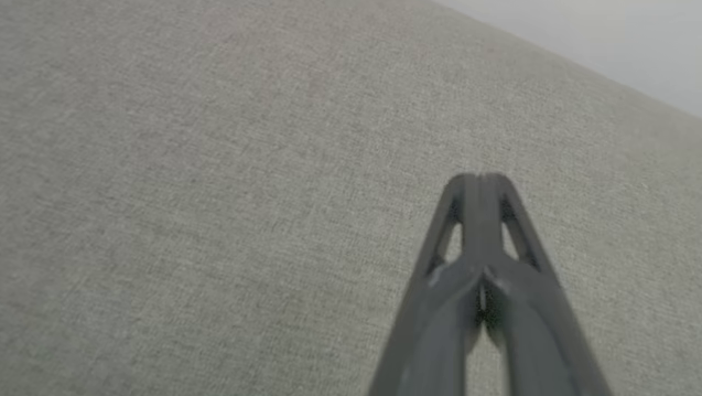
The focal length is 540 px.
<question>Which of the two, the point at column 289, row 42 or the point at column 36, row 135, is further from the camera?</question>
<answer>the point at column 289, row 42</answer>
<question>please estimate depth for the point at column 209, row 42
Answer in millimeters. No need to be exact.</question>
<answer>about 301 millimetres</answer>
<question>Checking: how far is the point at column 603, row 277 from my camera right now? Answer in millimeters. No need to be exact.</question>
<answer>about 244 millimetres</answer>
